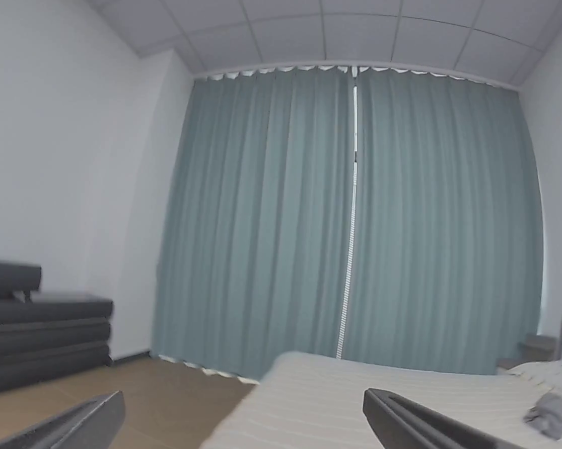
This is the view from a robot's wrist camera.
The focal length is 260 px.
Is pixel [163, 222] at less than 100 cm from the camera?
No.

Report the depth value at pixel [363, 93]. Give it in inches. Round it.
89 in.

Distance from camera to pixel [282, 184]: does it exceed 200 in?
No.

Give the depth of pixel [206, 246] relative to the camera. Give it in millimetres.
2174 mm.

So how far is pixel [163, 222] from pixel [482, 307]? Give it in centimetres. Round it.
276 cm.

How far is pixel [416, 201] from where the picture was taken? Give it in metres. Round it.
1.95 m.

